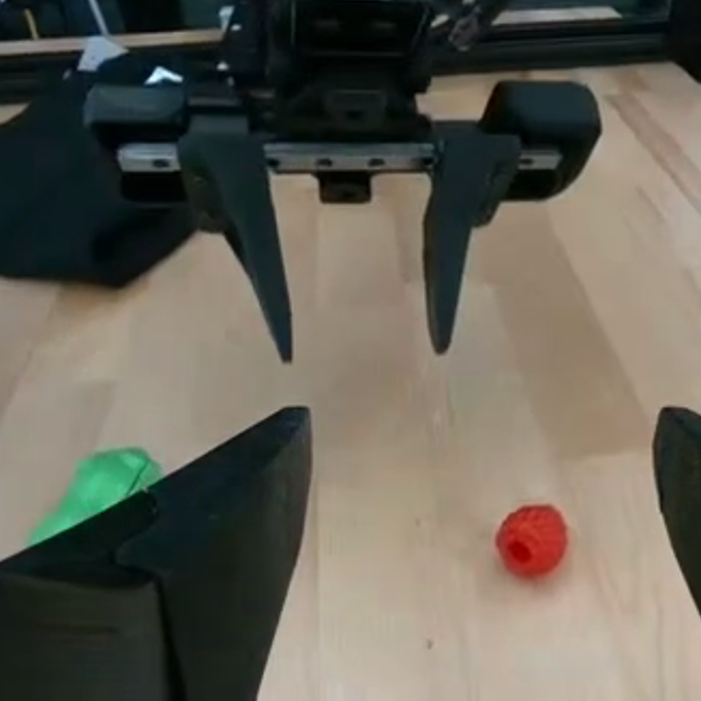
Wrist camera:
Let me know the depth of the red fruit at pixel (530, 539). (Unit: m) 0.234
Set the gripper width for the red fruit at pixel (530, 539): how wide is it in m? 0.023
